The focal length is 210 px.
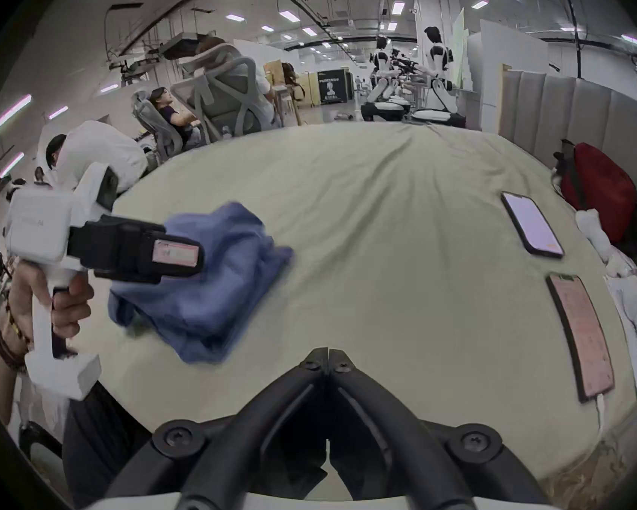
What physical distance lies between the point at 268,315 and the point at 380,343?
0.352 ft

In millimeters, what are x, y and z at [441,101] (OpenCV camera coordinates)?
(1515, -1952, 1944)

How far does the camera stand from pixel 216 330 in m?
0.174

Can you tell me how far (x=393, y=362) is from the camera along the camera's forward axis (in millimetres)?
149

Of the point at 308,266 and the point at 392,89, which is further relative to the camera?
the point at 392,89

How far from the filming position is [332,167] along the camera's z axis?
44.2cm

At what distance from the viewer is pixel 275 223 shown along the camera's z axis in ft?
1.017

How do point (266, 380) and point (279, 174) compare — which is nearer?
point (266, 380)

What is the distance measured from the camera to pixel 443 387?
0.125 m

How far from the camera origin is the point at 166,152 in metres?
1.450

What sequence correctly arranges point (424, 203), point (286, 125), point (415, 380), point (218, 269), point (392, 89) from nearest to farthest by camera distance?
1. point (415, 380)
2. point (218, 269)
3. point (424, 203)
4. point (286, 125)
5. point (392, 89)

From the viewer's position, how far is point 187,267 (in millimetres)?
156

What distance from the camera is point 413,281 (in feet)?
0.661

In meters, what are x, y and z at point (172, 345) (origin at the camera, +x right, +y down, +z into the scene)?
(-0.153, 0.093, 0.177)

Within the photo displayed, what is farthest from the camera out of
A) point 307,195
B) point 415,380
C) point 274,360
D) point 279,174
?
point 279,174

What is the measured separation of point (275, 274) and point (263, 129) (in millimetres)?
1267

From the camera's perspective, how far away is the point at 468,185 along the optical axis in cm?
32.6

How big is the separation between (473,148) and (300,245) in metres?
0.629

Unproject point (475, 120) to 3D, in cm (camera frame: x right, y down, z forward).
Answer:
(208.3, -184.4, 199.4)

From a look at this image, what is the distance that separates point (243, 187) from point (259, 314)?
1.079ft

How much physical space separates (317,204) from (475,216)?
0.804 ft

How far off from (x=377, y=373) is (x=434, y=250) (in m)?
0.154

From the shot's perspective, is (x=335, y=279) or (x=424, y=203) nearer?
(x=335, y=279)
